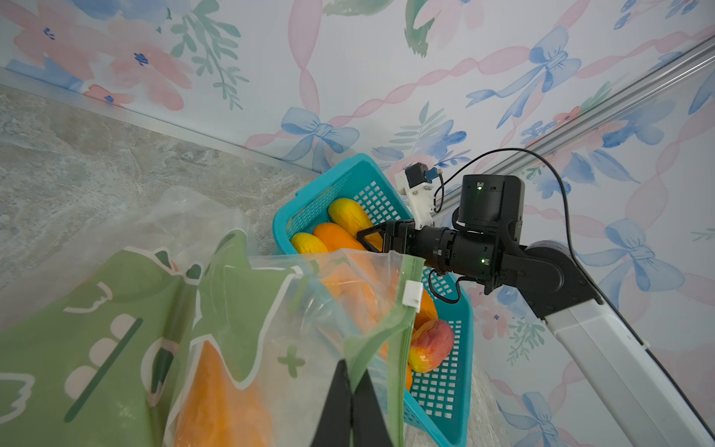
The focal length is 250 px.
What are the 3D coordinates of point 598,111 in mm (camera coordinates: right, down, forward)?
(549, -242, 556)

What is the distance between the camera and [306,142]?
0.45 meters

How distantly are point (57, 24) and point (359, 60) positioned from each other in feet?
1.00

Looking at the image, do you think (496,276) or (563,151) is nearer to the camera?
(496,276)

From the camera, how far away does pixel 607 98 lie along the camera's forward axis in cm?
54.7

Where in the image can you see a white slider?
(413, 294)

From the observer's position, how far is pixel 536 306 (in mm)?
275

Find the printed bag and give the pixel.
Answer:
(240, 309)

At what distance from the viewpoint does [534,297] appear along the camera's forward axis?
276 millimetres

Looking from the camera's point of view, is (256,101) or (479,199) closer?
(479,199)

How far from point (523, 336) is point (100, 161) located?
2.811 ft

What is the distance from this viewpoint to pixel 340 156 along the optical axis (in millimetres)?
505

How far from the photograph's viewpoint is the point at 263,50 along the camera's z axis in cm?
29.8

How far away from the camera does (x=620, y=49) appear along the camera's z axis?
436mm

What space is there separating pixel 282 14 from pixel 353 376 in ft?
1.09

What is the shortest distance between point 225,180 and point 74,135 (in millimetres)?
144

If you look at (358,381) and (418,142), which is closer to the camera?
(358,381)

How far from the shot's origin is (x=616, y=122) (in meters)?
0.56

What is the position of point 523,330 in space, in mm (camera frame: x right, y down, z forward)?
(438, 246, 637)
